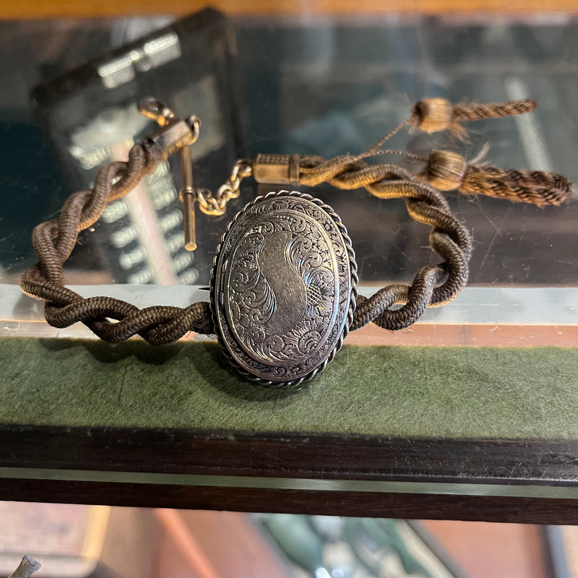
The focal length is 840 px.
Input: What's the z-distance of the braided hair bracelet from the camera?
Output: Around 19.7 centimeters.
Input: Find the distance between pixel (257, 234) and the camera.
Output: I'd estimate 19.9 centimeters.
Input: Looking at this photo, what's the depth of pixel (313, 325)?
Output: It's 19.4 centimeters away.
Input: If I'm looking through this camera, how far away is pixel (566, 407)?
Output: The camera is 20.2 centimeters from pixel (566, 407).
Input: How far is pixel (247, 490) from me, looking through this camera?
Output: 19.7 centimeters.
